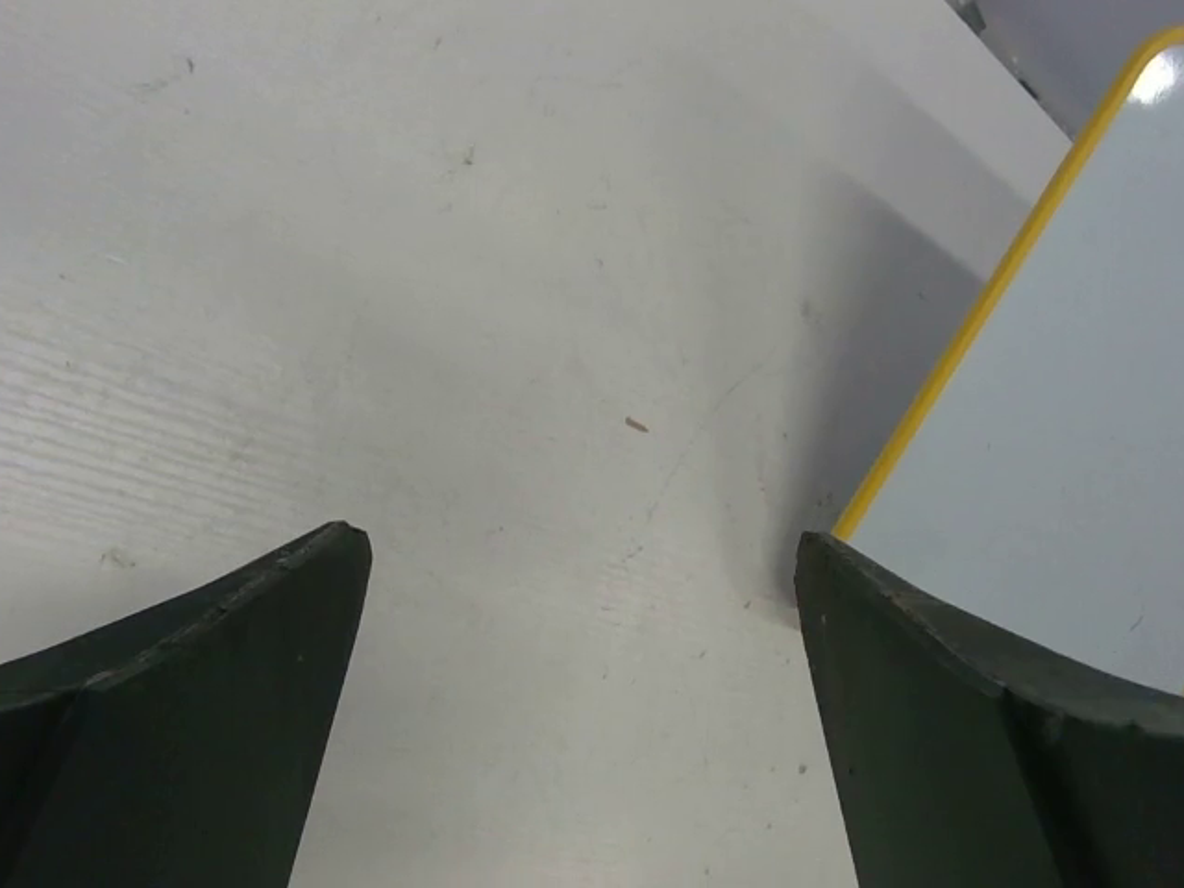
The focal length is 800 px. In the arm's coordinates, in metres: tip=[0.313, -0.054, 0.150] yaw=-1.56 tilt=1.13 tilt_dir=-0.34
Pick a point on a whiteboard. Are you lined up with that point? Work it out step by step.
Whiteboard: at (1140, 435)
Spot straight below the gripper: (338, 549)
Offset right in the picture ≈ 0.355 m
Offset up in the picture ≈ 0.059 m
Picture right, in the arm's axes = (cos(yaw), sin(yaw)) = (cos(-1.56), sin(-1.56)) = (0.011, -1.000)
Picture up, in the arm's axes = (-sin(yaw), cos(yaw)) = (1.000, 0.011)
Move = offset right × picture right + offset up × picture up = 0.355 × (0.011, -1.000) + 0.059 × (1.000, 0.011) = (0.063, -0.354) m
Target = tip + move = (0.313, -0.054) + (0.063, -0.354) = (0.376, -0.408) m
Length of the move = √(0.063² + (-0.354)²) = 0.360 m
Lined up (within 0.02 m)? 0.360 ≥ 0.02, so no
